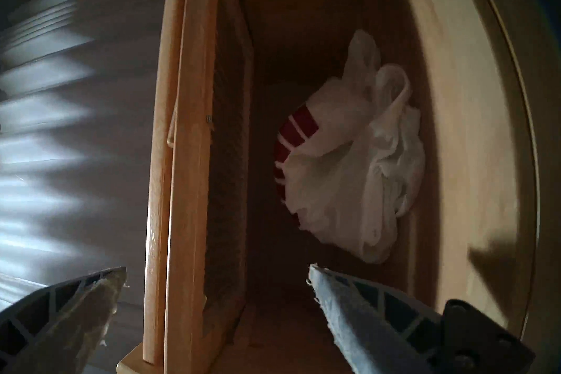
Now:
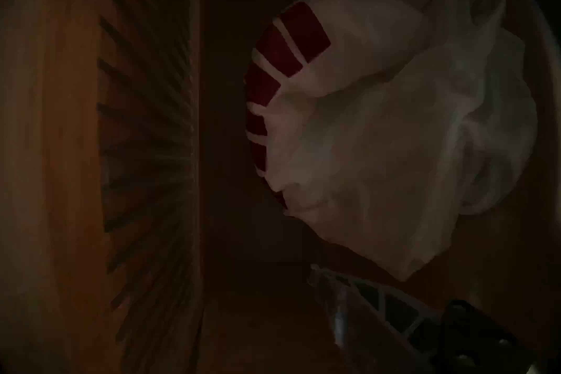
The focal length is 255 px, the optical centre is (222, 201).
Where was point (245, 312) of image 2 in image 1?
[278, 312]
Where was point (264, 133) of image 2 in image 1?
[283, 177]
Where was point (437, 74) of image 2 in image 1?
[368, 140]
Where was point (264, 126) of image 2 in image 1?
[283, 174]
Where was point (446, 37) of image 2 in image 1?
[375, 119]
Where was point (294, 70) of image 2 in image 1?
[299, 143]
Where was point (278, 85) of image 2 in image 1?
[289, 151]
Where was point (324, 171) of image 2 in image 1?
[319, 199]
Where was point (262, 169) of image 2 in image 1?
[284, 199]
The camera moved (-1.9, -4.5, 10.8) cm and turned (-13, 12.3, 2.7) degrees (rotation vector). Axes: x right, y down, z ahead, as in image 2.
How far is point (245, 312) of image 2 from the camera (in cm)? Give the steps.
In image 1: (278, 312)
Lens distortion: small
With the camera's turn undone = (278, 312) rotated by (13, -12.3, -2.7) degrees = (224, 245)
Parallax in y = 245 − 312 = -67 px
Pixels from centre = 245 − 201 = 44 px
Depth = (focal length × move down − pixels from centre × move ahead) / parallax = (255 × (-4.5) − 44 × 10.8) / (-67) = (-1147.5 − 475.2) / (-67) = -1622.7 / (-67) = 24.2 cm
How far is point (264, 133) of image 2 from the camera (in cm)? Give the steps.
In image 1: (283, 177)
Lens distortion: small
With the camera's turn undone = (283, 177) rotated by (13, -12.3, -2.7) degrees = (226, 116)
Parallax in x = 226 − 264 = -38 px
Pixels from centre = 226 − 222 = 4 px
Depth = (focal length × move right − pixels from centre × move ahead) / parallax = (255 × (-1.9) − 4 × 10.8) / (-38) = (-484.5 − 43.2) / (-38) = -527.7 / (-38) = 13.9 cm
